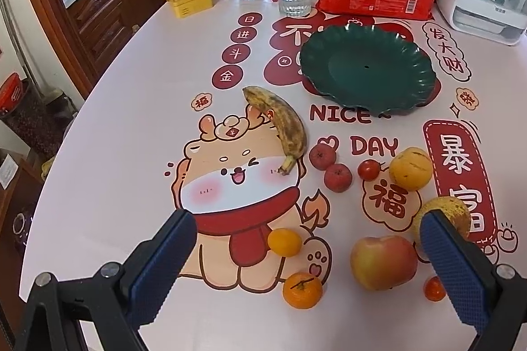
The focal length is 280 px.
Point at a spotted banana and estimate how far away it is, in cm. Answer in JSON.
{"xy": [278, 125], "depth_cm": 37.0}
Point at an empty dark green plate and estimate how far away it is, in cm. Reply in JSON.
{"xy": [368, 67], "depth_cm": 47.7}
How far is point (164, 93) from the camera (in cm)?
44.2
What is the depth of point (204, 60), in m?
0.496
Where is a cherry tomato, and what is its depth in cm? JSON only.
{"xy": [369, 170], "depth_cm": 33.7}
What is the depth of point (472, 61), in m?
0.526
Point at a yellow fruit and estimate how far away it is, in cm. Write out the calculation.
Location: (410, 168)
Endpoints: (396, 184), (428, 153)
Span in the image = sqrt((428 - 396)^2 + (184 - 153)^2) = 45 px
Physical span: about 5.4 cm
Distance = focal length * physical span / span in the image = 280 * 5.4 / 45 = 33.6 cm
